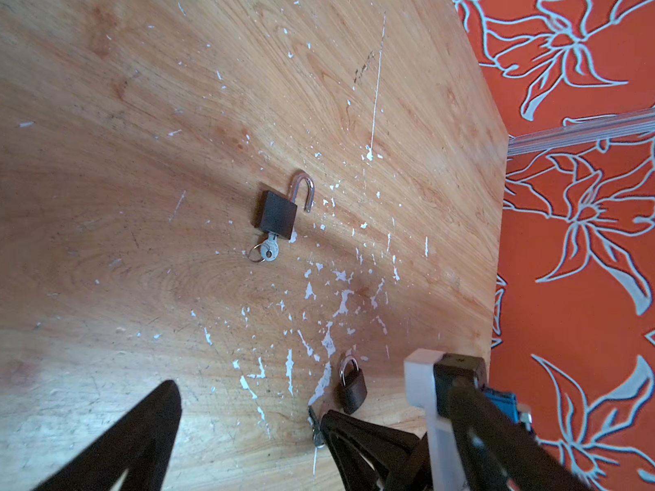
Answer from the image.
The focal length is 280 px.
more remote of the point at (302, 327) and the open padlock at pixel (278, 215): point at (302, 327)
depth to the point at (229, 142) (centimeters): 20
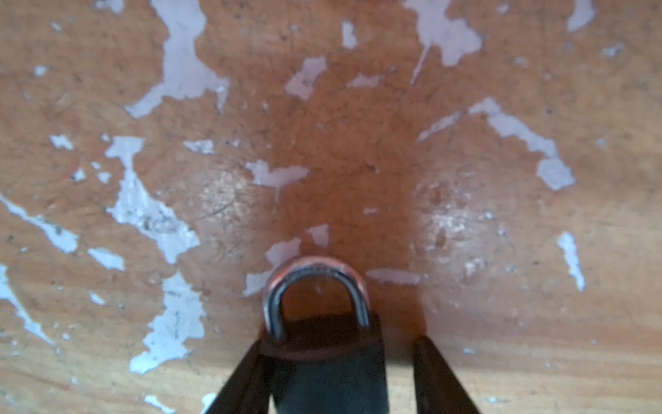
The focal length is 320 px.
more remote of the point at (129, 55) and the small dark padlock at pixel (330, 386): small dark padlock at pixel (330, 386)
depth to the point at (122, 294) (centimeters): 9
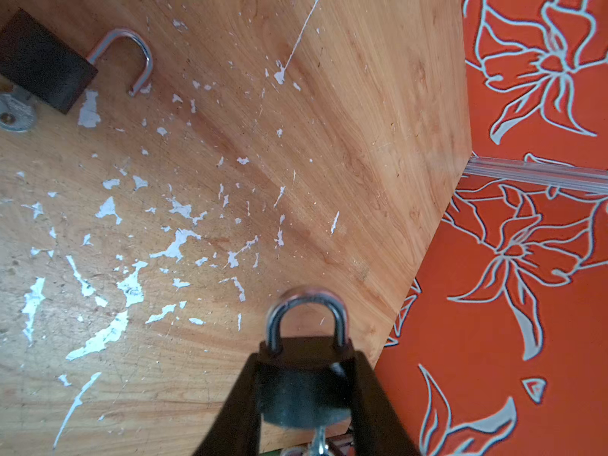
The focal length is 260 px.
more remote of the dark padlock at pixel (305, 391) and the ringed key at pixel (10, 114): ringed key
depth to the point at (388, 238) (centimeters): 46
